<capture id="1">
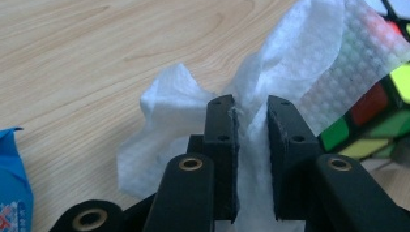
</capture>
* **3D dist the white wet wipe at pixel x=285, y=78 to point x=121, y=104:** 117 mm.
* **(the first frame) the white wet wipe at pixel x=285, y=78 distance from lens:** 99 mm.
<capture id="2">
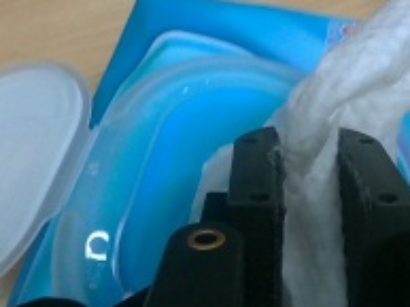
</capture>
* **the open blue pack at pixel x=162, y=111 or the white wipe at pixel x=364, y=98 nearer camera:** The white wipe.
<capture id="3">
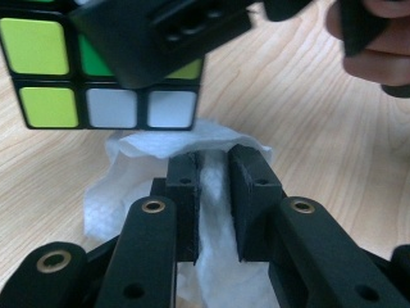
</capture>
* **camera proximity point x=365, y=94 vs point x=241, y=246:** Point x=241, y=246.
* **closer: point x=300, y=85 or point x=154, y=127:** Point x=154, y=127.
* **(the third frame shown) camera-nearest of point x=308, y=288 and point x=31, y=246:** Point x=308, y=288.
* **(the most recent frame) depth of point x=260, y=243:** 78 mm.
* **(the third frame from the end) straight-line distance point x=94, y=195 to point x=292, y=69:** 117 mm.
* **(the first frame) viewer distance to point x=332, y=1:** 87 mm.
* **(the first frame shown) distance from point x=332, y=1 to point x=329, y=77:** 24 mm.
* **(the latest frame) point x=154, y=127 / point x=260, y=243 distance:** 60 mm.
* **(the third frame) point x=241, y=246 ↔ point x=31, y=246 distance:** 120 mm.
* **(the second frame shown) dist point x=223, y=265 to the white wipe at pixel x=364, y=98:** 59 mm.
